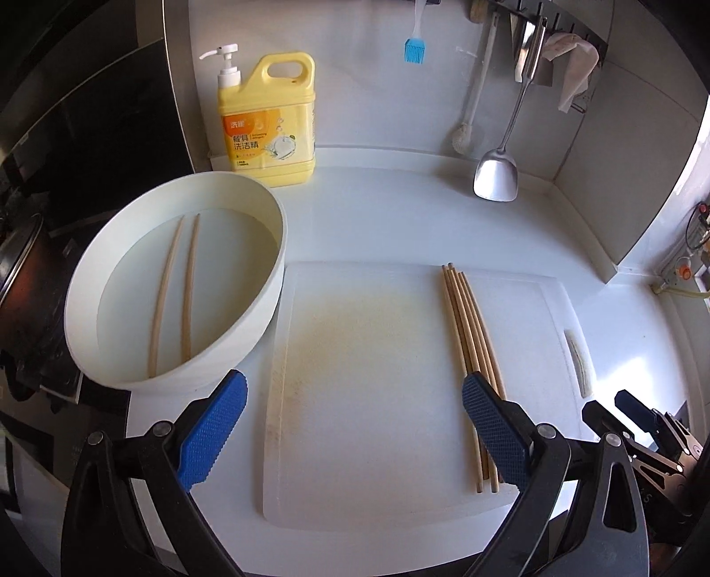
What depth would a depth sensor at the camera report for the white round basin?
0.213 meters

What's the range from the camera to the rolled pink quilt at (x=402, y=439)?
I don't see a rolled pink quilt.

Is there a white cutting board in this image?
yes

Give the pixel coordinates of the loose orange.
There isn't a loose orange in this view.

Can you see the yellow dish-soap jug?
yes

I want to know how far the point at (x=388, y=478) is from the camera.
0.187 meters

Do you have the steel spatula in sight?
yes

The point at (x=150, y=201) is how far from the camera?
0.284 meters

